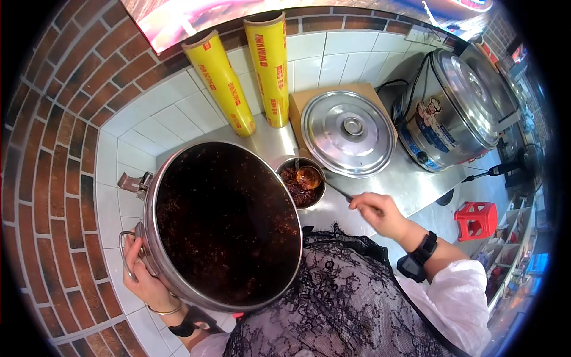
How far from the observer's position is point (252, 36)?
280mm

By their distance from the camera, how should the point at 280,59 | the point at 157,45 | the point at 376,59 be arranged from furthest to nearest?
the point at 376,59
the point at 280,59
the point at 157,45

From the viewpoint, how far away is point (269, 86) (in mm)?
447

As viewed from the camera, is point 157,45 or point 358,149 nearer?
point 157,45

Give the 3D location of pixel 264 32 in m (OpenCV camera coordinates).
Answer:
(-0.027, -0.290, 0.266)

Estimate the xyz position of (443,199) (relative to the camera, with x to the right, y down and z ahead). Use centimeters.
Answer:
(153.6, 16.7, 117.6)

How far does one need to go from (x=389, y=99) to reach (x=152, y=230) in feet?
3.179

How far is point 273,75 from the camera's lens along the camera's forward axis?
40.2 cm

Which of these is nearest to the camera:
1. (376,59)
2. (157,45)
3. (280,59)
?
(157,45)

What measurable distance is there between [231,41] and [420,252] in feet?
2.009

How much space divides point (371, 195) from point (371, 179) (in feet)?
1.299

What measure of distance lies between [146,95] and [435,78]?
0.884m

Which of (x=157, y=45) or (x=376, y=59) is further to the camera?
(x=376, y=59)

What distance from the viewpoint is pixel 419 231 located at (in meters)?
0.271

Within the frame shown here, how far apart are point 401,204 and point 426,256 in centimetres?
46.4

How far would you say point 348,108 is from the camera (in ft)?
1.912

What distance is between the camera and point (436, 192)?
598 mm

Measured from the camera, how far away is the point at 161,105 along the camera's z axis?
0.457 m

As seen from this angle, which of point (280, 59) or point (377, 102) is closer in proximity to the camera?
point (280, 59)

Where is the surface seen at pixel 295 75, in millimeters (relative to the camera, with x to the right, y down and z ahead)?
(58, -361, 547)

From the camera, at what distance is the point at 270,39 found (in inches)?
11.42

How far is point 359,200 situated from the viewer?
0.325 m

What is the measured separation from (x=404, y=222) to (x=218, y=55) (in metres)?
0.503
